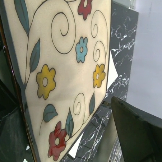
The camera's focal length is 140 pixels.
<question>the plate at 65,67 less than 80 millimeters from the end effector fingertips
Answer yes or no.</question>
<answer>Yes</answer>
